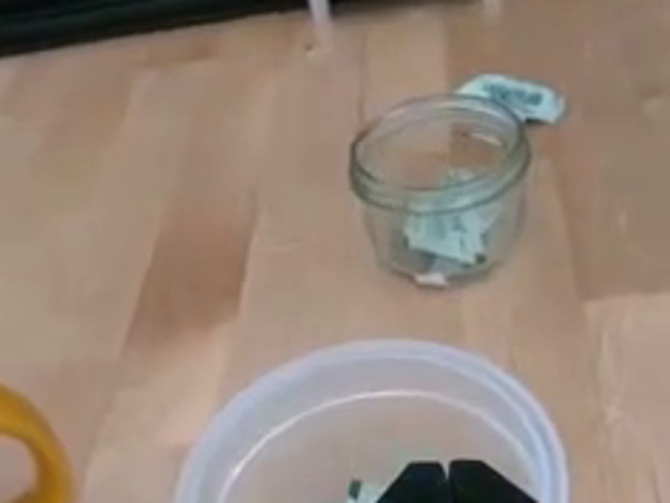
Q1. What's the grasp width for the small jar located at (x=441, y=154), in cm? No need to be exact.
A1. Approximately 7 centimetres.

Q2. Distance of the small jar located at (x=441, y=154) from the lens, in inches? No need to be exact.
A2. I'd say 15 inches.

